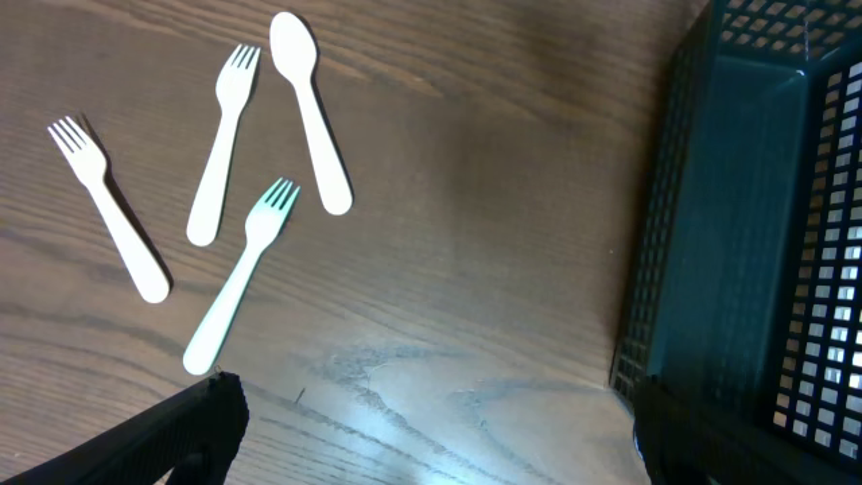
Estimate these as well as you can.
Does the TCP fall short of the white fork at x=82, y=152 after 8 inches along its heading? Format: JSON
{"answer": true}
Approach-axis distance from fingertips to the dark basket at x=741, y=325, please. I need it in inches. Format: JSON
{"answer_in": 7.1}
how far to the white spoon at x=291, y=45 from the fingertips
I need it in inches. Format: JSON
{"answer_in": 12.7}
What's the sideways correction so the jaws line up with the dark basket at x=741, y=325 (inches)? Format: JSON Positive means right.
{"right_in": 8.6}
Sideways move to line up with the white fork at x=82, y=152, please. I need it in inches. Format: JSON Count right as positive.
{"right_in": -10.8}
